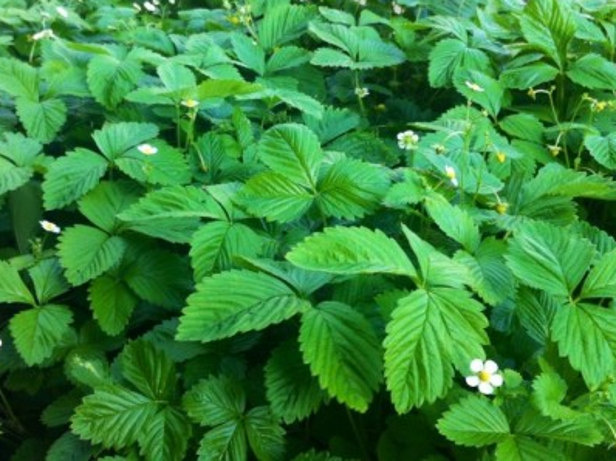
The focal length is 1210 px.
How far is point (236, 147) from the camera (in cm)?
69.0
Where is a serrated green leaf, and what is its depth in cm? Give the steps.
Pixel: (352, 252)
Opposite edges: (290, 251), (409, 259)
Size in the image = √((409 − 290)² + (259 − 251)²) = 119 px
Physical size ≈ 6.0 cm
Depth = focal length × physical size ÷ size in the image = 1210 × 6.0 ÷ 119 = 61.0 cm
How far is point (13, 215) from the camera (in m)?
0.68
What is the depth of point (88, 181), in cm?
66.5
